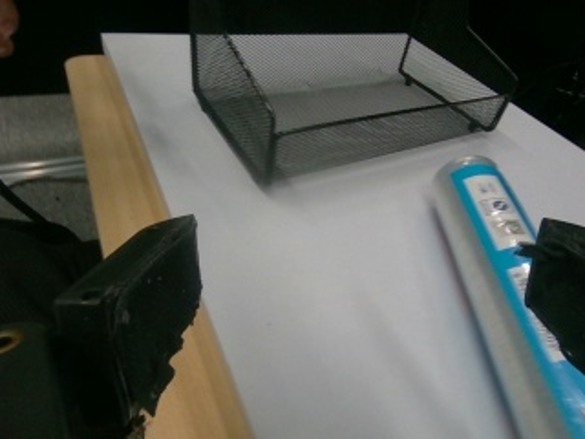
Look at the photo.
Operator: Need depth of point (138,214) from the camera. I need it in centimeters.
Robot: Estimated at 31cm.
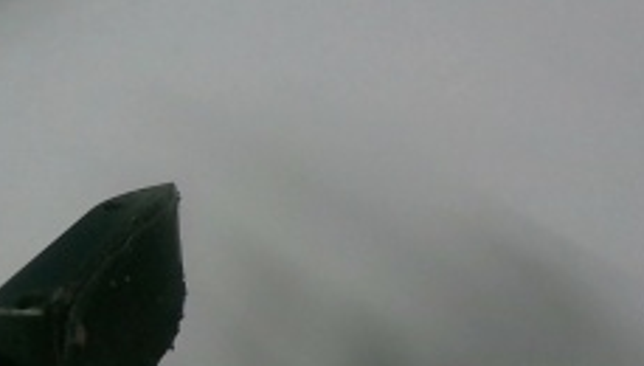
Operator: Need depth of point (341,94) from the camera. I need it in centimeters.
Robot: Estimated at 19cm.
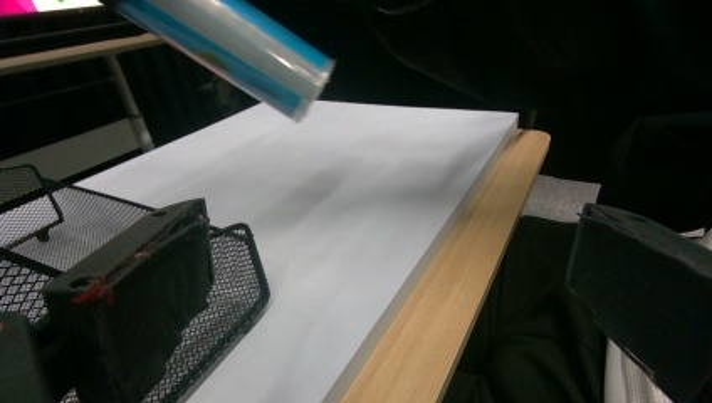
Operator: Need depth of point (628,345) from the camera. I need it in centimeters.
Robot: Estimated at 7cm.
